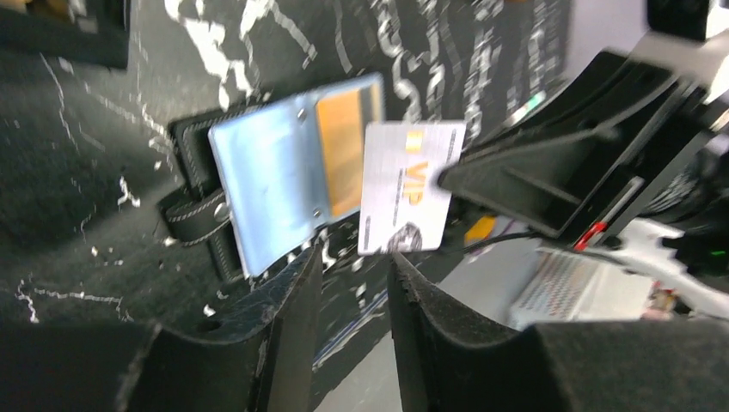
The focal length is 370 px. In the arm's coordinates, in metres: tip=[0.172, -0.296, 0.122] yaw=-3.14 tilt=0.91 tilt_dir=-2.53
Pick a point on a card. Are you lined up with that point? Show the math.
Card: at (411, 150)
Going straight down, the gripper lands at: (237, 198)
Error right in the image ≈ 0.066 m
Error up in the image ≈ 0.027 m
Image right, in the arm's axes = (cos(yaw), sin(yaw)) = (cos(-3.14), sin(-3.14)) = (-1.000, -0.002)
Image up, in the arm's axes = (-sin(yaw), cos(yaw)) = (0.002, -1.000)
Move = error right × image right + error up × image up = 0.066 × (-1.000, -0.002) + 0.027 × (0.002, -1.000) = (-0.066, -0.027) m
New position = tip + move = (0.172, -0.296) + (-0.066, -0.027) = (0.106, -0.323) m
Length of the move = √((-0.066)² + (-0.027)²) = 0.071 m
Lined up (within 0.02 m)? 0.071 ≥ 0.02, so no
